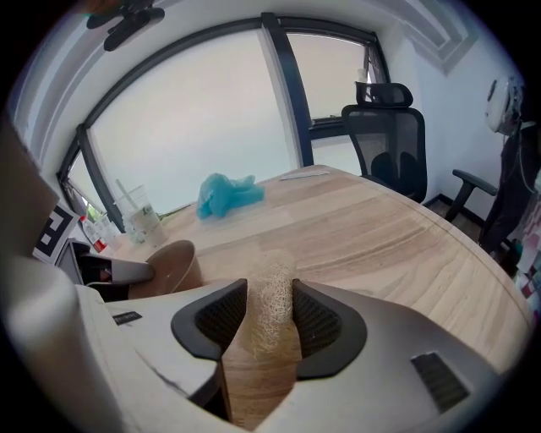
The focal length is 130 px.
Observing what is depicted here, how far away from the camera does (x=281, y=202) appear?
0.301m

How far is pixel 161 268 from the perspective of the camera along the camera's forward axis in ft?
0.521

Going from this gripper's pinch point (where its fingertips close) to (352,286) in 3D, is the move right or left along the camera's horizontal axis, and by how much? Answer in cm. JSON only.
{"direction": "right", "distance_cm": 9.0}

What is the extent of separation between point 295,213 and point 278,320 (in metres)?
0.189

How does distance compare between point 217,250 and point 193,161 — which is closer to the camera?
point 217,250

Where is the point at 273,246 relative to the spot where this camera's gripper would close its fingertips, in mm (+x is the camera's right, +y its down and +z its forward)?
(11, -5, 80)

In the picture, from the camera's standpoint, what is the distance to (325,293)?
0.244ft

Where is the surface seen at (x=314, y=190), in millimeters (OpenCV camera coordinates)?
(111, -61, 312)

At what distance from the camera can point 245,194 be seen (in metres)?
0.337

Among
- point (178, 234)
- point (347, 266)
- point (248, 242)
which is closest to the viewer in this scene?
point (347, 266)

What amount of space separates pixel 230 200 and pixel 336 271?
0.930ft

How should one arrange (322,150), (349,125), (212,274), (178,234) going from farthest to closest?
(322,150), (349,125), (178,234), (212,274)

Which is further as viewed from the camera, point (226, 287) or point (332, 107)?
point (332, 107)

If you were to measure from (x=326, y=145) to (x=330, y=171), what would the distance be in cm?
52.0

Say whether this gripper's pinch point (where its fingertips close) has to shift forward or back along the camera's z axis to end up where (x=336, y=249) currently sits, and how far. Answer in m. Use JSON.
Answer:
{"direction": "forward", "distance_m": 0.045}

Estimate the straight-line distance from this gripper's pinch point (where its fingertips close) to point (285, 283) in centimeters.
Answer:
2.2

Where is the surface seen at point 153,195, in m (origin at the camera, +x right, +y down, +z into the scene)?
(-0.876, -0.142, 0.751)

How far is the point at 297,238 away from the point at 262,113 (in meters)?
0.809

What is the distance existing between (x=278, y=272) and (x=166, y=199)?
3.448ft

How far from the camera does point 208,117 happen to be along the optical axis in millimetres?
613

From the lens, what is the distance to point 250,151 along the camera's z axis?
75.8 cm

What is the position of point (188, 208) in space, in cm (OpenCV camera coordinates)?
(-32.7, -2.5, 46.1)

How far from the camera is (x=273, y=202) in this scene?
12.24 inches

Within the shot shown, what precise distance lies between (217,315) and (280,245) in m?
0.130

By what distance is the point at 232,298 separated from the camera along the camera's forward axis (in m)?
0.079

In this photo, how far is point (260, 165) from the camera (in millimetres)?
811

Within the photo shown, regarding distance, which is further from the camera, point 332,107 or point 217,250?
point 332,107
